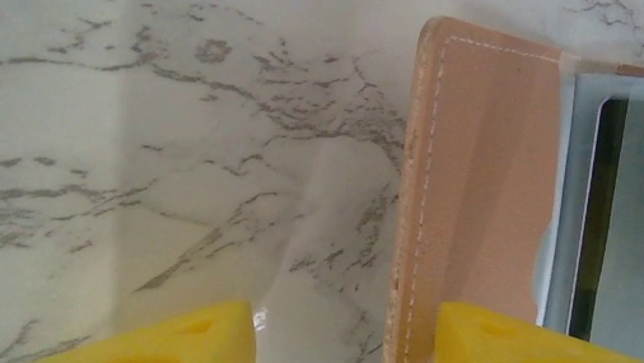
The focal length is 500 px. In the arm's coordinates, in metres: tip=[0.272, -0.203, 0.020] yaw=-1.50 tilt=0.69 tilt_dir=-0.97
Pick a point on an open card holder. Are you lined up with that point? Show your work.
Open card holder: pixel (470, 251)
Spot straight below the gripper: (316, 306)
Gap right in the image ≈ 0.024 m
Gap up in the image ≈ 0.013 m
Image right, in the arm's axes = (cos(yaw), sin(yaw)) = (cos(-1.50), sin(-1.50)) = (0.071, -0.997)
Image up, in the arm's axes = (-sin(yaw), cos(yaw)) = (0.997, 0.071)
Move = gap right · image right + gap up · image up = 0.024 · (0.071, -0.997) + 0.013 · (0.997, 0.071) = (0.015, -0.023) m
Target = tip + move = (0.272, -0.203) + (0.015, -0.023) = (0.287, -0.226) m
Distance to move = √(0.015² + (-0.023)²) = 0.027 m
Lined up (within 0.02 m)? 0.027 ≥ 0.02, so no
